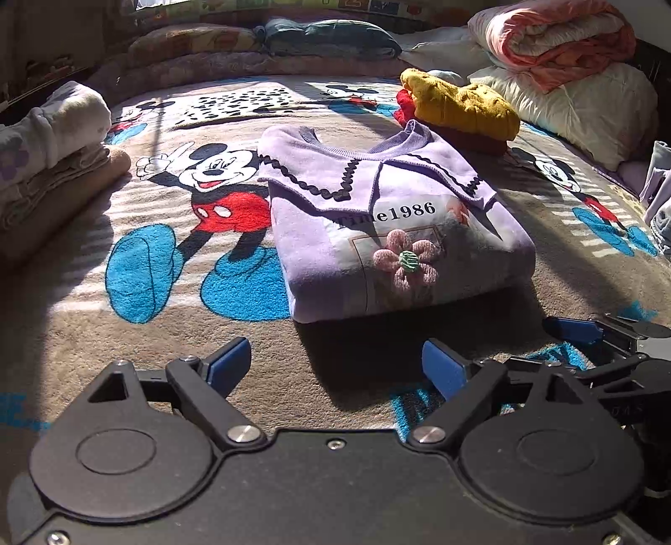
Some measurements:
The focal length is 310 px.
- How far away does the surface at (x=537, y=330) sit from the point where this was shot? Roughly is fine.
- Roughly 220 mm.
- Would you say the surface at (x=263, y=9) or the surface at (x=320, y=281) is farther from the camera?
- The farther one is the surface at (x=263, y=9).
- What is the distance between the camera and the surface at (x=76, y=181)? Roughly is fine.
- The depth is 292 mm.
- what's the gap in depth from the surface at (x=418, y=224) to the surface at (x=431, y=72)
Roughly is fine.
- Approximately 712 mm.
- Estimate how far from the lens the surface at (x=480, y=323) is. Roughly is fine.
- I'd say 223 mm.
